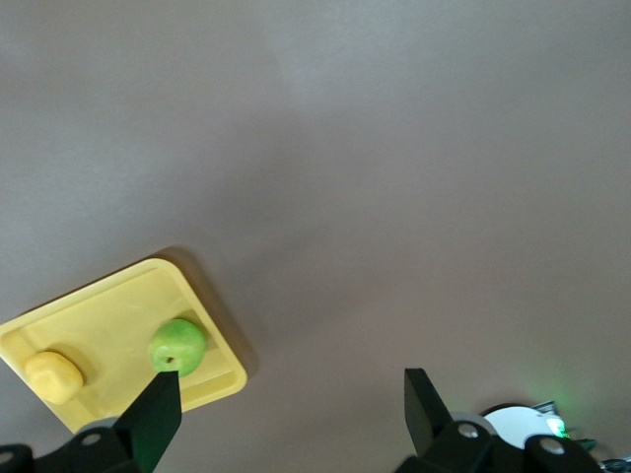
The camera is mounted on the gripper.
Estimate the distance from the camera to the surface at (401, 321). ~24.1 in
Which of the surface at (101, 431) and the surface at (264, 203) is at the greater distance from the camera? The surface at (264, 203)
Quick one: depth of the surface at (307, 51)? ~18.2 in
